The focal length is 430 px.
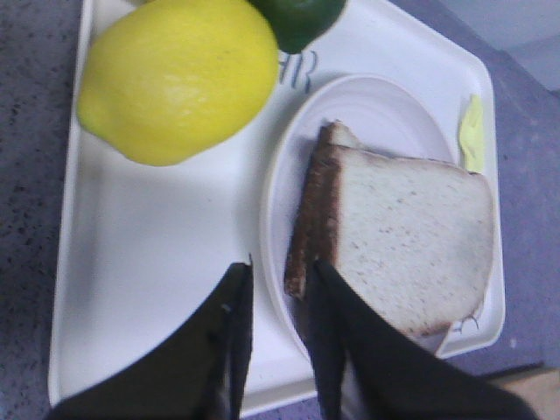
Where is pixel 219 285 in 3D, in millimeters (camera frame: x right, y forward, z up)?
(-15, 104, -23)

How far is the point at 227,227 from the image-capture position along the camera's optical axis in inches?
8.80

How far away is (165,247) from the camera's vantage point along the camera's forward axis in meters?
0.20

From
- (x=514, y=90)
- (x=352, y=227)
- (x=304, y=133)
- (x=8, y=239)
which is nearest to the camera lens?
(x=8, y=239)

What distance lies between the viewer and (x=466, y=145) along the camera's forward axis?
392 millimetres

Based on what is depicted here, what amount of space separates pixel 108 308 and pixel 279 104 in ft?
0.47

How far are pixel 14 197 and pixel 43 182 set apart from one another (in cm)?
1.1

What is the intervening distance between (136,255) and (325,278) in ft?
0.38

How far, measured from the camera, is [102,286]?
0.18 meters

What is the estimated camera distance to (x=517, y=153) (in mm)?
488

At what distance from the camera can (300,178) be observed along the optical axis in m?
0.26

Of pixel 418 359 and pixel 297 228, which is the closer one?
pixel 418 359

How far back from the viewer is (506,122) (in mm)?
476

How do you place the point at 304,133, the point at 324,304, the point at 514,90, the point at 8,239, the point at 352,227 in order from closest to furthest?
1. the point at 324,304
2. the point at 8,239
3. the point at 352,227
4. the point at 304,133
5. the point at 514,90

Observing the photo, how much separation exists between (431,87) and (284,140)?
0.655ft

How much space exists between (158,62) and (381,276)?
0.16 metres

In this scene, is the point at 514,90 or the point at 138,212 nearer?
the point at 138,212

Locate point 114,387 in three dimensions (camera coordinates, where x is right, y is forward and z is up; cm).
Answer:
(-2.4, 6.3, -2.9)

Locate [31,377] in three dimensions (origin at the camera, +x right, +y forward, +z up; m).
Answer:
(-0.093, 0.160, -0.069)

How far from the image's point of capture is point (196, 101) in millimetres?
157

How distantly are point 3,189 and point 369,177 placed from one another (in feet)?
0.54

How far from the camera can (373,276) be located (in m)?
0.23

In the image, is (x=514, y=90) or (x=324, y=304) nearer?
(x=324, y=304)
